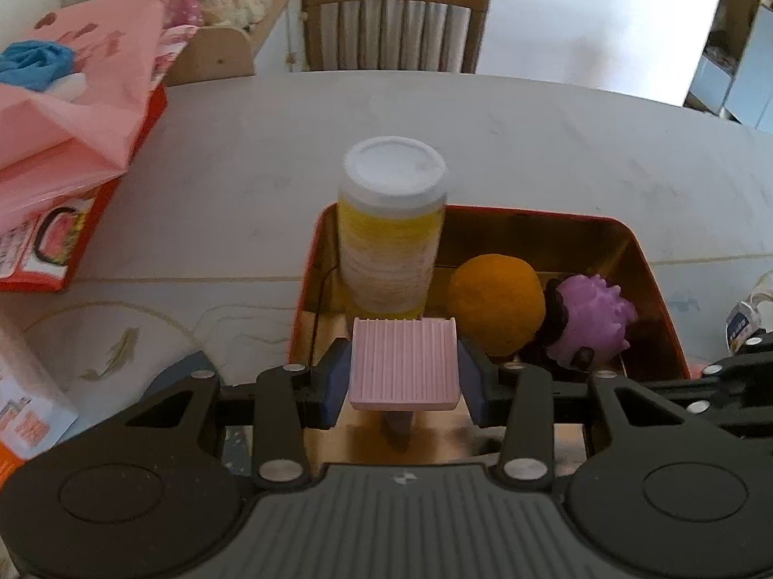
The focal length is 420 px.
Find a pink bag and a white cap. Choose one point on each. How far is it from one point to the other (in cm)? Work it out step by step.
Pink bag: at (68, 144), depth ≈ 14.9 cm
White cap: at (395, 167), depth ≈ 16.0 cm
Offset across the image ≈ 16.0 cm
Depth offset = 16.0 − 14.9 = 1.1 cm
Distance = √(offset across the image² + depth offset²) = √(16.0² + 1.1²) = 16.0 cm
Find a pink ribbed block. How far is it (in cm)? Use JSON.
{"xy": [404, 361], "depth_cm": 15.5}
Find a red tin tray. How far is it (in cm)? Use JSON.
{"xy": [642, 297], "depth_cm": 20.4}
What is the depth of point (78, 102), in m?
0.186
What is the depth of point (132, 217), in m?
0.292
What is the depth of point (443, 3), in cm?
87.6
